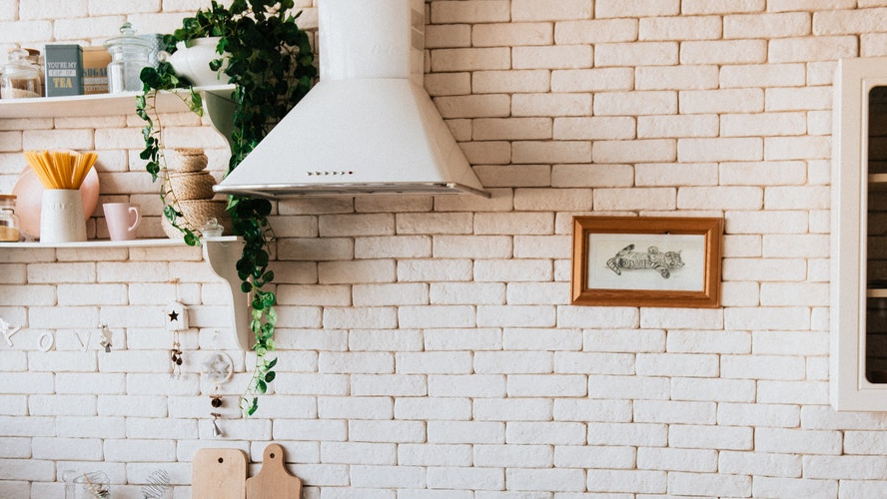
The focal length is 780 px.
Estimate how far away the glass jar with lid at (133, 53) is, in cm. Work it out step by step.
Opposite edges: (129, 21), (129, 93)
Actual span ≈ 19.2 cm
Apparent span = 93 - 21 = 72 px
Depth = focal length · actual span / apparent span = 780 · 19.2 / 72 = 208.0 cm
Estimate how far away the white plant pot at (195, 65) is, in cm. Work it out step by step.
Opposite edges: (168, 57), (228, 83)
Actual span ≈ 16.9 cm
Apparent span = √((228 - 168)² + (83 - 57)²) = 65 px
Depth = focal length · actual span / apparent span = 780 · 16.9 / 65 = 202.8 cm
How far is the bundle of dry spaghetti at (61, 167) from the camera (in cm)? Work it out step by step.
Opposite edges: (23, 155), (98, 157)
Actual span ≈ 20.1 cm
Apparent span = √((98 - 23)² + (157 - 155)²) = 75 px
Depth = focal length · actual span / apparent span = 780 · 20.1 / 75 = 209.0 cm
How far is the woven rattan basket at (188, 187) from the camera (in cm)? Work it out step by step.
Opposite edges: (166, 184), (216, 182)
Actual span ≈ 13.2 cm
Apparent span = √((216 - 166)² + (184 - 182)²) = 50 px
Depth = focal length · actual span / apparent span = 780 · 13.2 / 50 = 205.9 cm
